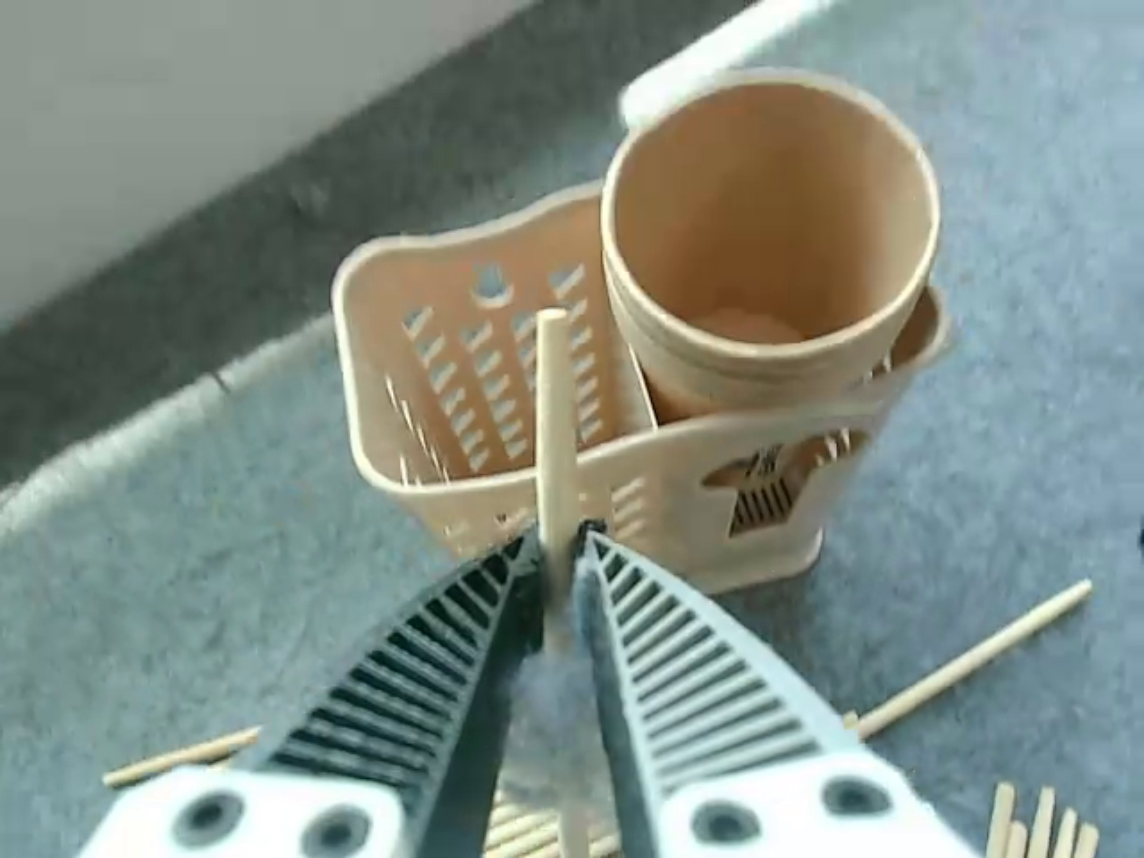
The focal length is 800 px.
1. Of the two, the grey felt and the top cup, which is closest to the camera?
The top cup.
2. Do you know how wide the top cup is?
Approx. 2.8 inches.
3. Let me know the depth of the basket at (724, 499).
Approx. 9.5 inches.
